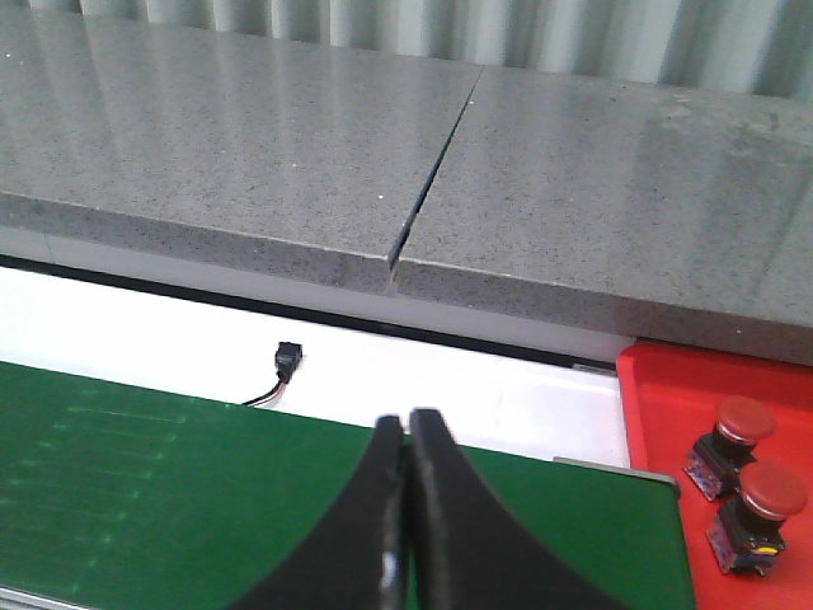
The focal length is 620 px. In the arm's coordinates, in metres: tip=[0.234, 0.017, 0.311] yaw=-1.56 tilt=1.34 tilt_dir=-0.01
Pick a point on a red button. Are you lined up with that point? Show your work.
Red button: pixel (771, 489)
Going straight down, the gripper lands: below the picture
Offset right in the picture ~ 0.235 m
Offset up in the picture ~ 0.172 m
Picture right, in the arm's axes = (cos(yaw), sin(yaw)) = (cos(-1.56), sin(-1.56)) = (0.011, -1.000)
Picture up, in the arm's axes = (-sin(yaw), cos(yaw)) = (1.000, 0.011)
Move = offset right * picture right + offset up * picture up = 0.235 * (0.011, -1.000) + 0.172 * (1.000, 0.011) = (0.175, -0.233) m
New position = tip + move = (0.234, 0.017) + (0.175, -0.233) = (0.409, -0.216) m
Distance to move = sqrt(0.175**2 + (-0.233)**2) = 0.291 m
Lined up (within 0.02 m)? 0.291 >= 0.02, so no
